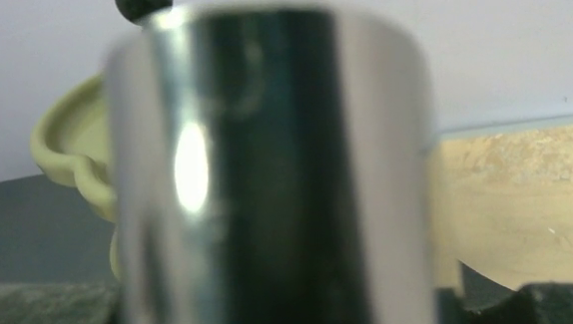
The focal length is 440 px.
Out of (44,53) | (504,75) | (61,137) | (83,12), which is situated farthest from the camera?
(44,53)

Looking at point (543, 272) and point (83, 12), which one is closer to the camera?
point (543, 272)

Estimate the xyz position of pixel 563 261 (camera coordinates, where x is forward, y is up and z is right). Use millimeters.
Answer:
(357, -90, 247)

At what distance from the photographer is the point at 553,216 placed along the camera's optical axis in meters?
0.390

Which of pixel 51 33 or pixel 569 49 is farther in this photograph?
pixel 51 33

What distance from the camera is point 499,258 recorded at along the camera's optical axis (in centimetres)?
38.3

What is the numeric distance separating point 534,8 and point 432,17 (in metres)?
0.104

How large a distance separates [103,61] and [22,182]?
0.853ft

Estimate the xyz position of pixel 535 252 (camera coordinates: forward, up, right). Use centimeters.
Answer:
(37.3, -8.4, 23.0)

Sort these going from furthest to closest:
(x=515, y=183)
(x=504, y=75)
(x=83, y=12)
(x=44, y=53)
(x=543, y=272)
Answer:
(x=44, y=53), (x=83, y=12), (x=504, y=75), (x=515, y=183), (x=543, y=272)

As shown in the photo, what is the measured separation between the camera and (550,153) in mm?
442

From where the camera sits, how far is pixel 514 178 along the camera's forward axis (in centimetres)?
43.6

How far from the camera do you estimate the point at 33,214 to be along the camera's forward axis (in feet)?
2.088

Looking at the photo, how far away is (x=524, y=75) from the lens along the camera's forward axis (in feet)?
1.551

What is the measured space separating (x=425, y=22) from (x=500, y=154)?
171 millimetres

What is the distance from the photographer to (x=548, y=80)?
46.9 cm

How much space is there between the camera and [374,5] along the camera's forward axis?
1.511ft

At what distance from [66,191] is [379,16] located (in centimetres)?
49.0

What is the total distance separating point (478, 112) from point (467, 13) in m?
0.132

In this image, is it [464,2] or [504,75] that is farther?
[504,75]

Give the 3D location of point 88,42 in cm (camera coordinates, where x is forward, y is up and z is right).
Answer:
(57.7, 15.0, -24.6)

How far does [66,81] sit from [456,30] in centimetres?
51.4

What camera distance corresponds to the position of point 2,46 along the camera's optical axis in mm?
610
